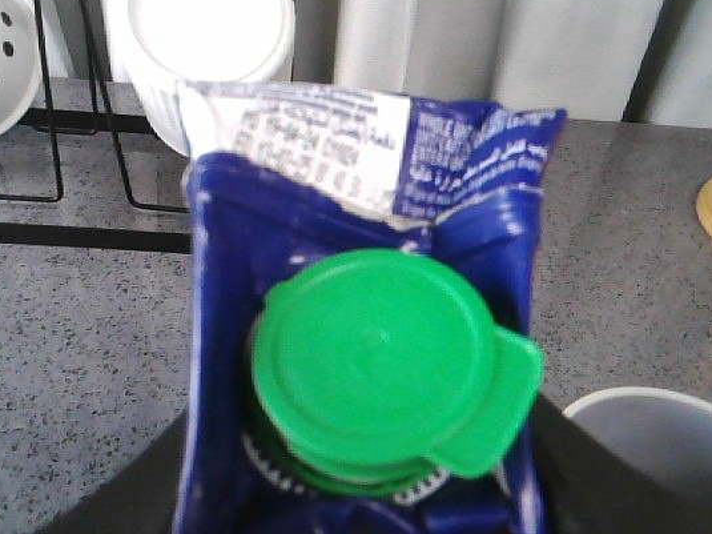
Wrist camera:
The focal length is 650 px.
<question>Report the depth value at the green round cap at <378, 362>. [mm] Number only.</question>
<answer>77</answer>
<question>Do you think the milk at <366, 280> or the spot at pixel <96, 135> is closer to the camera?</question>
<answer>milk at <366, 280></answer>
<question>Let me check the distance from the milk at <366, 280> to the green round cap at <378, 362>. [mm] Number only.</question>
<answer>10</answer>
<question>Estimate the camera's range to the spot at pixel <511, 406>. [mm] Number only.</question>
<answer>76</answer>
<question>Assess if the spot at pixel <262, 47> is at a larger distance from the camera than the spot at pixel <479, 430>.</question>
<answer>Yes</answer>
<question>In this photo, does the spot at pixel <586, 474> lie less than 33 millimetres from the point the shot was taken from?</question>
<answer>No</answer>
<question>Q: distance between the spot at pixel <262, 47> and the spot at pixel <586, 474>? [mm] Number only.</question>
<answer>234</answer>
